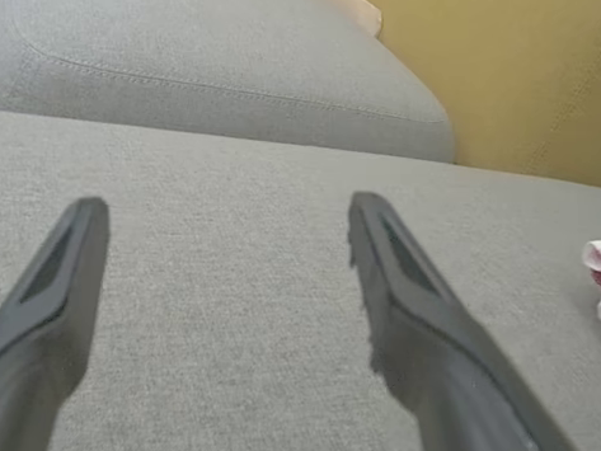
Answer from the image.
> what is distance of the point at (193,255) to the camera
About 29.3 cm.
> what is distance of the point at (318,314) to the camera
About 29.3 cm.
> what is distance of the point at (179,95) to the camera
About 58.4 cm.
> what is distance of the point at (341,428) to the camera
About 24.6 cm.
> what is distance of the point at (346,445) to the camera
About 24.1 cm.
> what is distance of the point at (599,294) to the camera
About 41.7 cm.
